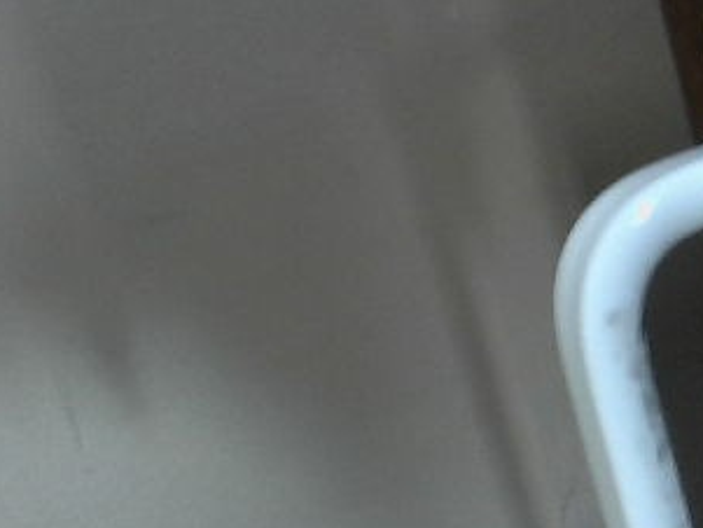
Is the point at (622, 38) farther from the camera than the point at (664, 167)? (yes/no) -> yes
